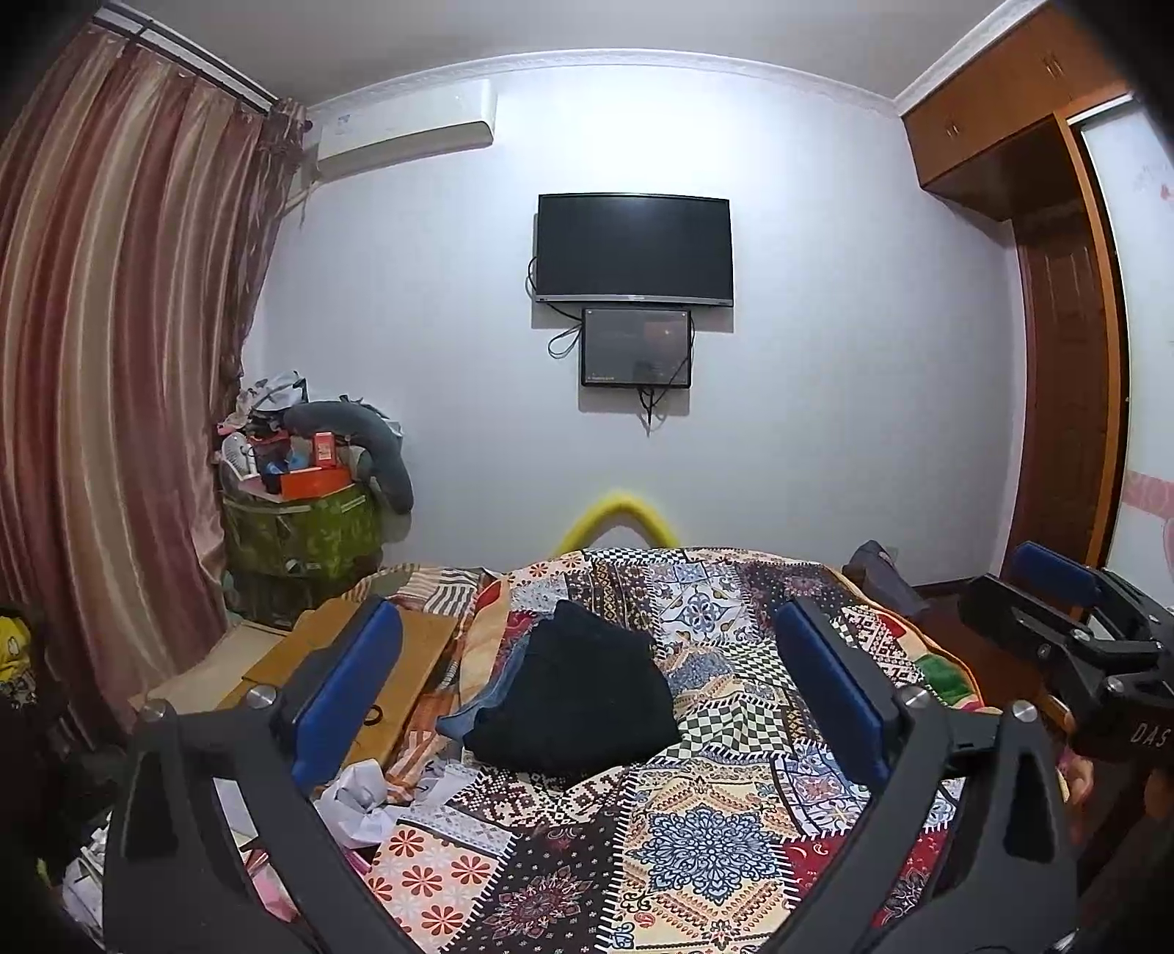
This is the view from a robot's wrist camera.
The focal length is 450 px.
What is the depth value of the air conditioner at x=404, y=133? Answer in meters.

1.35 m

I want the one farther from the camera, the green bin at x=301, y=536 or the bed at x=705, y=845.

the green bin

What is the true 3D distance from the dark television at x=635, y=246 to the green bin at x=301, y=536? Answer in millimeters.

1573 mm

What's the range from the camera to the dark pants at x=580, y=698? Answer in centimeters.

59 cm

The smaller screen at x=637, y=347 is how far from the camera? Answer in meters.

1.55 m

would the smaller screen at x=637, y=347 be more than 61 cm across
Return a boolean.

false

